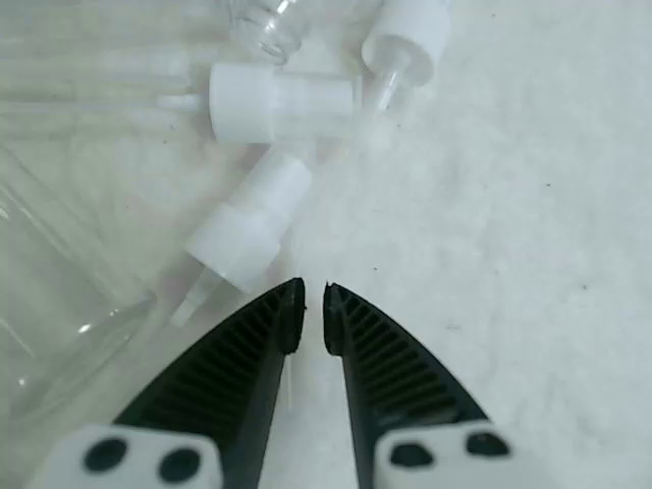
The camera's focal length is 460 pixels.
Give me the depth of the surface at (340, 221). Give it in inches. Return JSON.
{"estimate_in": 6.3}
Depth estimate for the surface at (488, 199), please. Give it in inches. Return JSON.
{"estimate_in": 6.5}
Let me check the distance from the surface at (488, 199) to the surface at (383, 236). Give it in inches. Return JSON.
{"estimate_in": 1.6}
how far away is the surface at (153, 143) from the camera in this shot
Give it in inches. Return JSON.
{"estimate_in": 6.2}
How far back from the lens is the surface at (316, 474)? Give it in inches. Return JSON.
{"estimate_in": 5.8}
